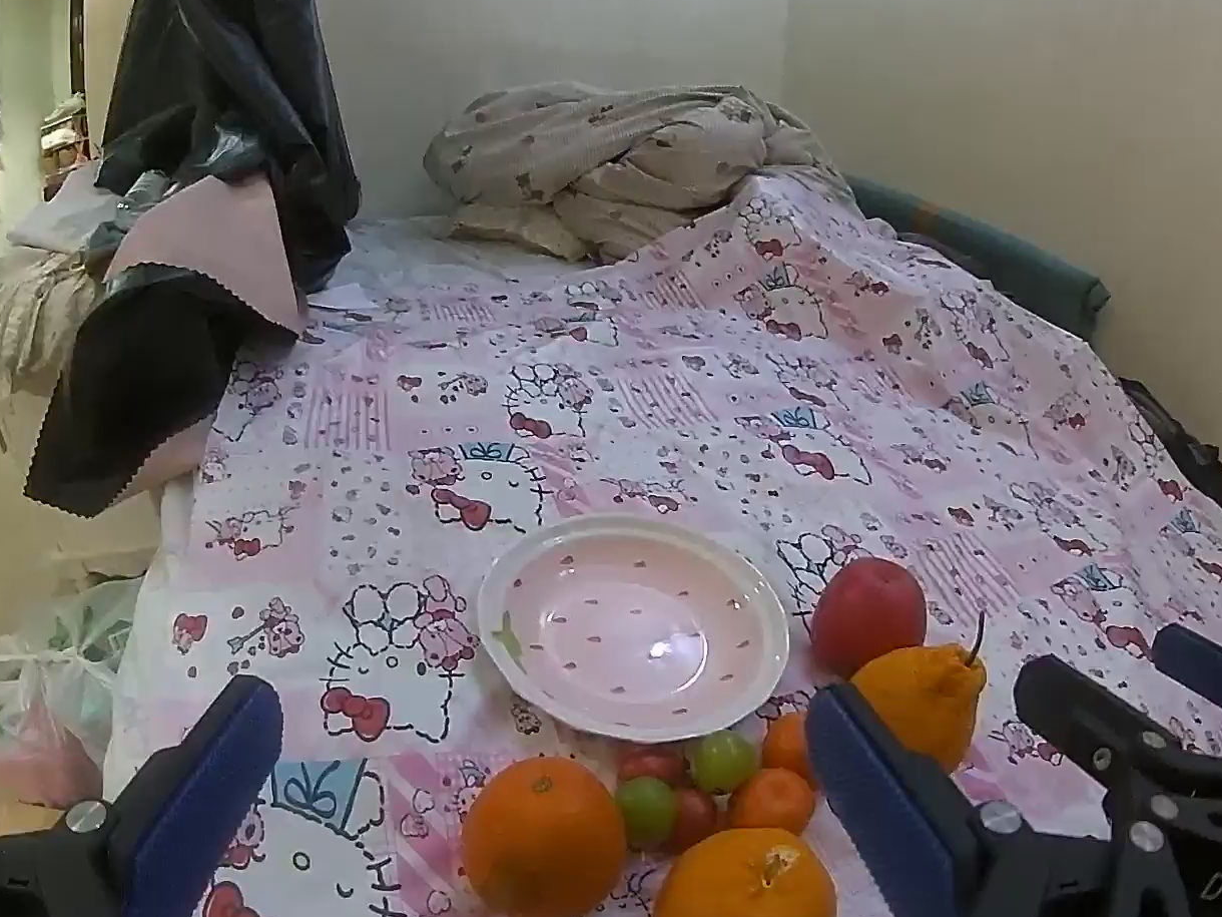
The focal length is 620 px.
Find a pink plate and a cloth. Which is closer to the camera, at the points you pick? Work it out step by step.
Pink plate: pixel (640, 631), depth ~ 40.5 cm
Cloth: pixel (568, 169), depth ~ 107.1 cm
Depths: 40.5 < 107.1
Answer: pink plate
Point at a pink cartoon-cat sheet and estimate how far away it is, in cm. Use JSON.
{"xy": [790, 382], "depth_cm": 70.0}
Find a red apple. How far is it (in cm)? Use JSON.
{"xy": [868, 608], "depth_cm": 34.9}
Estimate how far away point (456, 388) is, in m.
0.64
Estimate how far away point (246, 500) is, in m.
0.47
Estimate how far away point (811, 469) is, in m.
0.55
